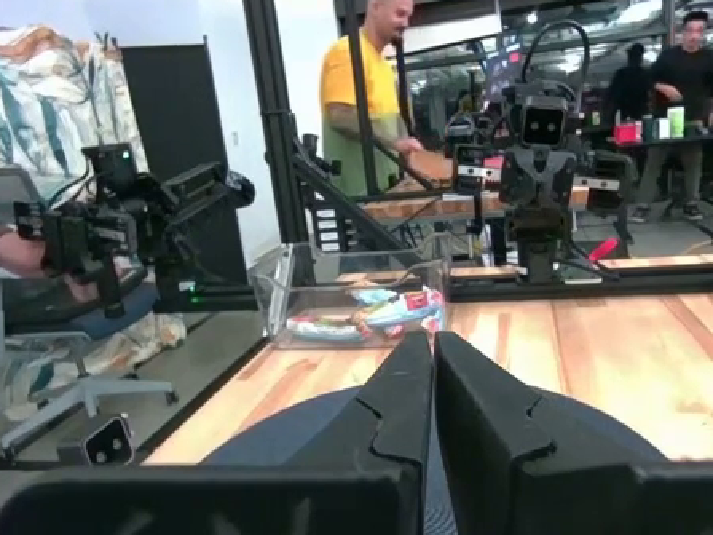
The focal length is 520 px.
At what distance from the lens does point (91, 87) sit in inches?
114.28

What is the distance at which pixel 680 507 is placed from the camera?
3.4 centimetres

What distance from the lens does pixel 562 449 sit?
0.059m

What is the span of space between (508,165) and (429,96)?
426.4cm

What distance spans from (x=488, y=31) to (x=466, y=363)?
4.939 m

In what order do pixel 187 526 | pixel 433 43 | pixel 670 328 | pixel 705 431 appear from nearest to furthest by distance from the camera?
pixel 187 526, pixel 705 431, pixel 670 328, pixel 433 43

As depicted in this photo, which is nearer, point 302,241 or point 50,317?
point 302,241

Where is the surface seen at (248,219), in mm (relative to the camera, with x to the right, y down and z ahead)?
(-741, -331, 3653)

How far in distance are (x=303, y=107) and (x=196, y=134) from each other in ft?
2.512

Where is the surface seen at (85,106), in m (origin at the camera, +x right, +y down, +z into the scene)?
(-1.425, -0.851, 2.829)

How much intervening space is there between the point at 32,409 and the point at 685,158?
4525mm

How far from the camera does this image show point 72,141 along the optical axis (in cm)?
276.0

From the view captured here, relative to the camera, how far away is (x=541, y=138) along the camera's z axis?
0.573 metres

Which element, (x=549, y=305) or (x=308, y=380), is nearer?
(x=308, y=380)

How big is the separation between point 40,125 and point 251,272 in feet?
8.062

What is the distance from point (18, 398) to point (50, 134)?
1.272m

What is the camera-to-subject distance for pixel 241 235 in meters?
3.682

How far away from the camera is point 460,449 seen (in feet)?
0.269

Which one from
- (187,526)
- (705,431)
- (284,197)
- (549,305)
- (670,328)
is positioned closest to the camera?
(187,526)

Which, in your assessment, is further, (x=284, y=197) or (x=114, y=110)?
(x=114, y=110)

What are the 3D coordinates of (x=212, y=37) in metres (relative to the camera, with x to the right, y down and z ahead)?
(-0.933, -1.506, 3.463)

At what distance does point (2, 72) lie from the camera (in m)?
2.481

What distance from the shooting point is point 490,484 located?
0.225ft
